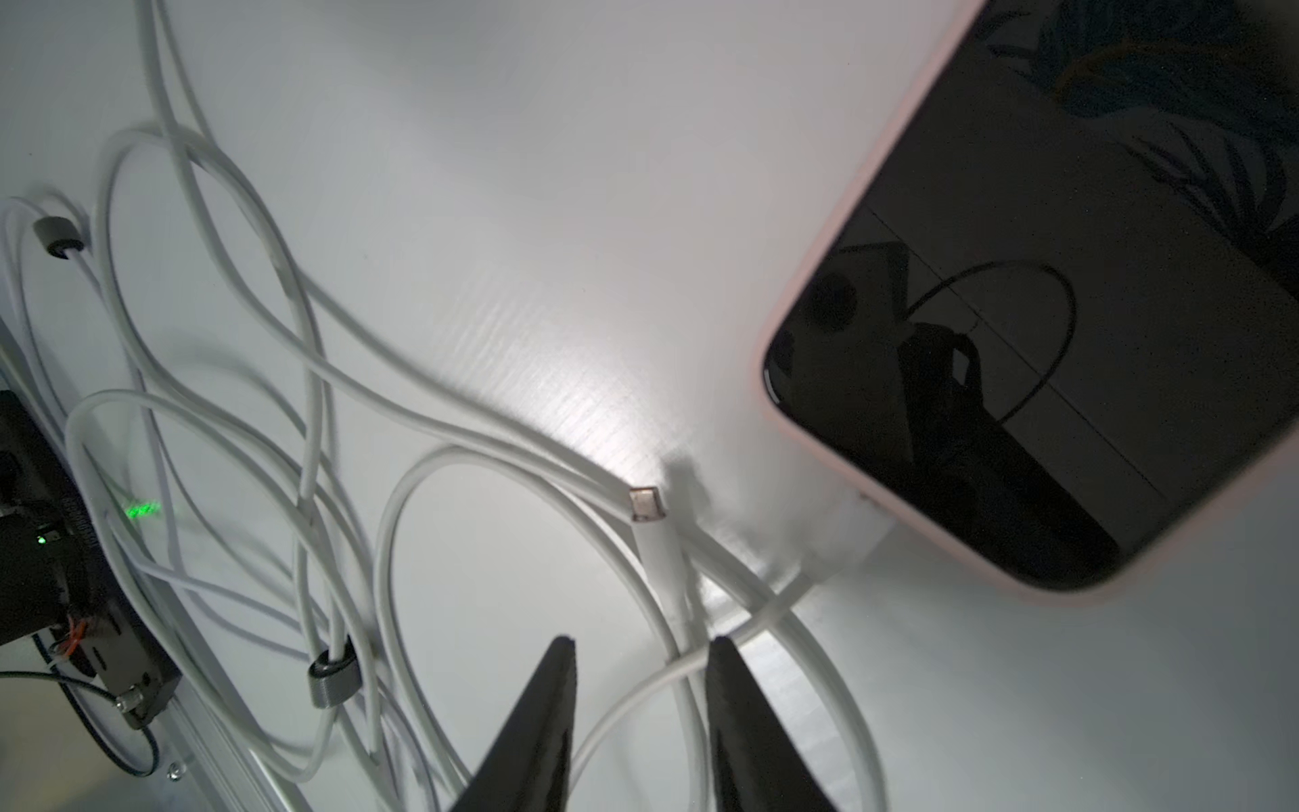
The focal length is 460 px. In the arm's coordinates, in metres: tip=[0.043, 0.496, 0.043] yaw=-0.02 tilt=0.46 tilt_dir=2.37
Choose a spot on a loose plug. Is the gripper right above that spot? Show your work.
Loose plug: pixel (645, 505)
Going straight down, the gripper lands at: (676, 590)
Offset right in the picture ~ -0.008 m
Offset up in the picture ~ 0.022 m
Picture right, in the arm's axes = (cos(yaw), sin(yaw)) = (cos(-0.02), sin(-0.02)) = (1.000, -0.020)
Picture up, in the arm's axes = (-sin(yaw), cos(yaw)) = (0.020, 1.000)
Move = offset right * picture right + offset up * picture up = -0.008 * (1.000, -0.020) + 0.022 * (0.020, 1.000) = (-0.008, 0.022) m
Target = tip + move = (0.043, 0.496) + (-0.008, 0.022) = (0.035, 0.518) m
Distance to move = sqrt((-0.008)**2 + 0.022**2) = 0.023 m
Lined up (within 0.02 m)? 0.023 >= 0.02, so no
